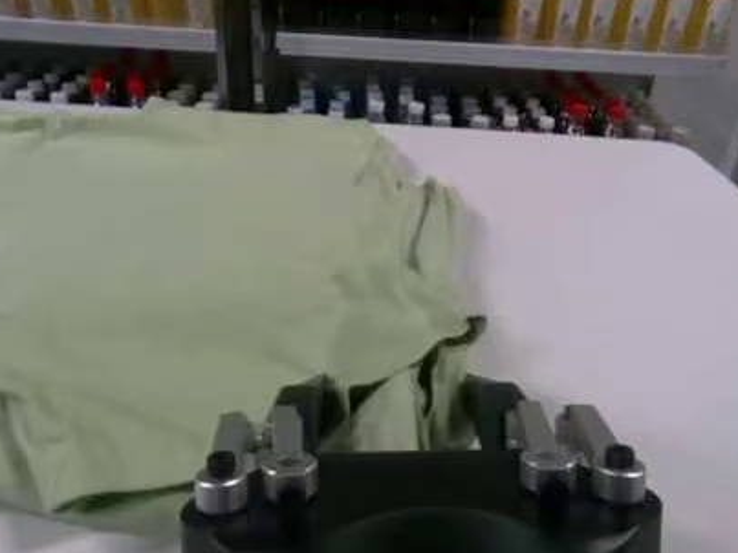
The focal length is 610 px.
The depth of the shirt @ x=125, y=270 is 11 inches.
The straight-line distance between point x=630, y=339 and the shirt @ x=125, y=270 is 9 inches.
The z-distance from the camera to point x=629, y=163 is 17 inches.
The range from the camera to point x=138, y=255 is 11 inches.
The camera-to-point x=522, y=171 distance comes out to 16 inches.
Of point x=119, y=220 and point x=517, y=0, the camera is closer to point x=119, y=220.
